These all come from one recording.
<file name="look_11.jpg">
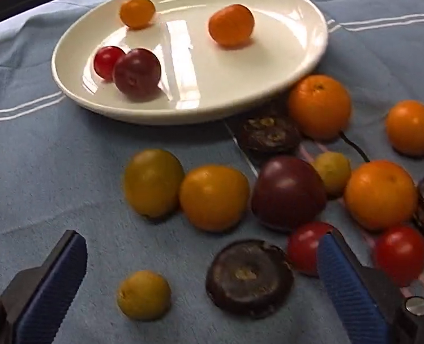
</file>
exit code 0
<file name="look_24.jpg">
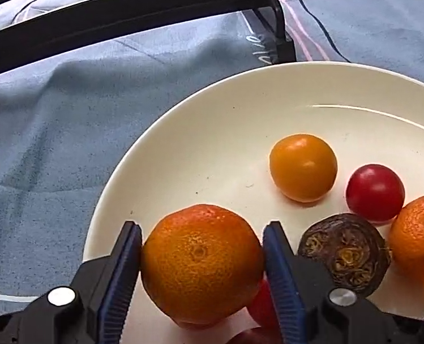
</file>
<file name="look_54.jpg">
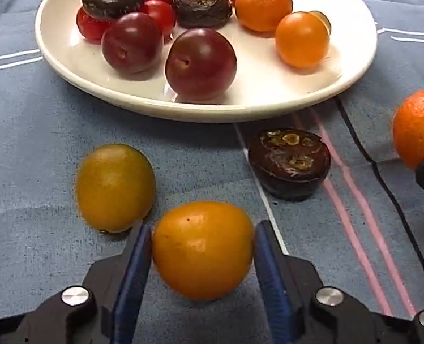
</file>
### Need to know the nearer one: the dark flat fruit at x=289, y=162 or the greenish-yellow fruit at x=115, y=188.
The greenish-yellow fruit

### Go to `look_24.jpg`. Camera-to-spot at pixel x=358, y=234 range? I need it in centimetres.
15.0 cm

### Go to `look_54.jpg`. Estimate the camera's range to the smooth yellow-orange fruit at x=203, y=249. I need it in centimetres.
11.2 cm

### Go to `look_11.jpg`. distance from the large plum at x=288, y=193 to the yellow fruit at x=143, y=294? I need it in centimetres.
8.8 cm

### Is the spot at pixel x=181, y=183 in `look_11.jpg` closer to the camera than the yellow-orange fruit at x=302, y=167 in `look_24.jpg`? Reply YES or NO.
NO

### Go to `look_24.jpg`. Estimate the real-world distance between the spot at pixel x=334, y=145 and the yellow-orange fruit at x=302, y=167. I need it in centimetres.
5.2 cm

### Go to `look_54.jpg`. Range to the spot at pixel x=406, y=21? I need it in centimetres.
30.1 cm

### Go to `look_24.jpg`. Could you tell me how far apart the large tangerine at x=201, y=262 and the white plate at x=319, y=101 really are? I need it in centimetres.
15.8 cm

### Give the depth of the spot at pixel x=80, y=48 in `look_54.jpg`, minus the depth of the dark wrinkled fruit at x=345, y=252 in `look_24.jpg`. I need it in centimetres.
7.8 cm

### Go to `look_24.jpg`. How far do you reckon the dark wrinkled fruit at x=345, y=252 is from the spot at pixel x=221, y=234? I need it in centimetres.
6.9 cm

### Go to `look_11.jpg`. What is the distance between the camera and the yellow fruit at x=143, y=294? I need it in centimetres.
15.9 cm

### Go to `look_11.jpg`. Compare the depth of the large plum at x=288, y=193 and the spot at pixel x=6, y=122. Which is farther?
The spot at pixel x=6, y=122

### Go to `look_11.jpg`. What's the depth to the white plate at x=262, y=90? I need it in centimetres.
22.2 cm

